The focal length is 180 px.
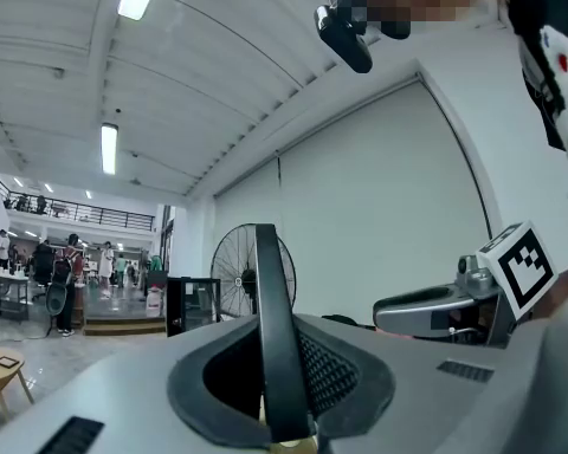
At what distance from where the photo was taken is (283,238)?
6.317 feet

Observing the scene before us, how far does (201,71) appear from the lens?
127.6 centimetres

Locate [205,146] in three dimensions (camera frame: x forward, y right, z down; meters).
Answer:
(2.356, -1.149, -1.197)

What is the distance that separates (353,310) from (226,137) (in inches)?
99.14

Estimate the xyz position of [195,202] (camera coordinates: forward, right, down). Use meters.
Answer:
(3.392, -1.796, -0.498)

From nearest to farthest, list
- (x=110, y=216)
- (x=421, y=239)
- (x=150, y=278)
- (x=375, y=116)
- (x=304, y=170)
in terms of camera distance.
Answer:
(x=421, y=239) → (x=375, y=116) → (x=304, y=170) → (x=150, y=278) → (x=110, y=216)

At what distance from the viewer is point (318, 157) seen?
68.32 inches

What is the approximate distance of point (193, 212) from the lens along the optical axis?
3.392 meters

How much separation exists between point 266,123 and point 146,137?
1.728 meters

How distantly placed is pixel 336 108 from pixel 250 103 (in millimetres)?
938

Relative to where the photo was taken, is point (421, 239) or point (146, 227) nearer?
point (421, 239)

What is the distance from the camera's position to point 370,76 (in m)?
1.144

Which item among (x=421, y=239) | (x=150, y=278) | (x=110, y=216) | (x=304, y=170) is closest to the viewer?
(x=421, y=239)

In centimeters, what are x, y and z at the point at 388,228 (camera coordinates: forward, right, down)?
(122.2, 77.5, 1.3)

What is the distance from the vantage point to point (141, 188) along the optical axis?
9.972ft

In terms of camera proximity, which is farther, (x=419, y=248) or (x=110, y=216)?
(x=110, y=216)

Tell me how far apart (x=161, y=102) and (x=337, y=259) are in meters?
2.478

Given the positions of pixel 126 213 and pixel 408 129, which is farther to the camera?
pixel 126 213

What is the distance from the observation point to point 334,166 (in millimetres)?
1602

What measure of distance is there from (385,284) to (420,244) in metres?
0.381

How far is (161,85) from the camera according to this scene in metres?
1.313

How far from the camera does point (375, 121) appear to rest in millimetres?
1350

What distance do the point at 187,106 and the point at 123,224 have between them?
226.33 inches
